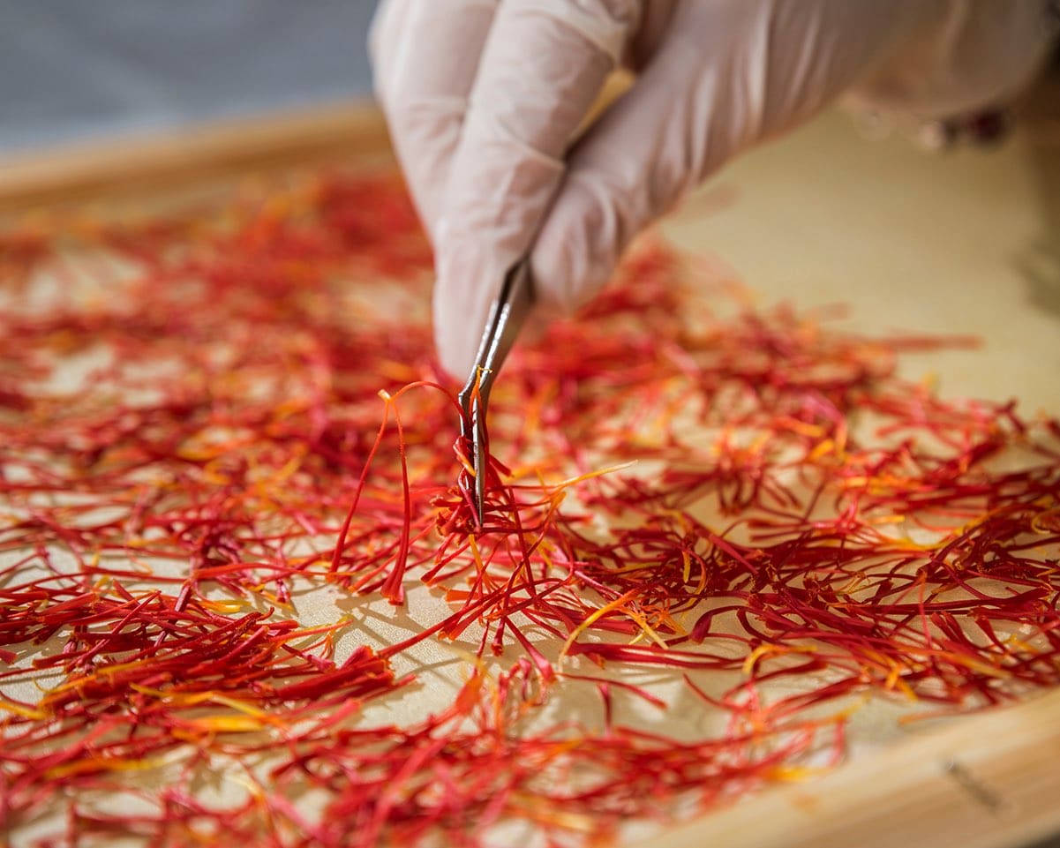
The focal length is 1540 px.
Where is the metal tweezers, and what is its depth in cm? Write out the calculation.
Location: (489, 368)
Opposite edges: (478, 525), (516, 262)
Apparent size = √((516 - 478)² + (525 - 262)²) = 266 px
Physical size ≈ 4.4 cm
Distance from the camera = focal length · physical size / apparent size = 1540 · 4.4 / 266 = 25.5 cm
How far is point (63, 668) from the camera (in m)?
0.24
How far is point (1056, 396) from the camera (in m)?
0.29
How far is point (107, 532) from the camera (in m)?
0.27
